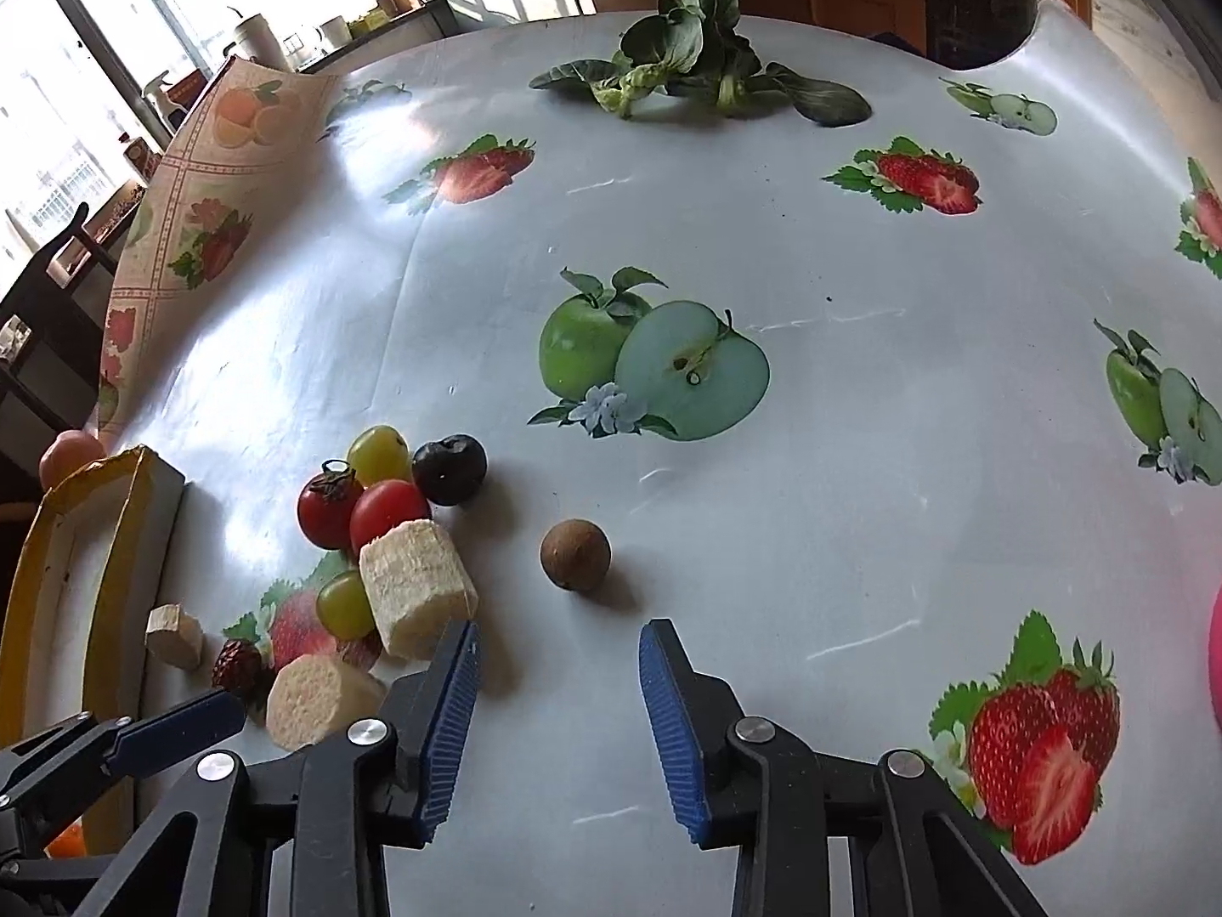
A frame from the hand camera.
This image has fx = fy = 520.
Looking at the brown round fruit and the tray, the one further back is the tray.
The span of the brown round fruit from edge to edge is 2.2 centimeters.
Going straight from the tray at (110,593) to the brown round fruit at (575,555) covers 24.3 centimeters.
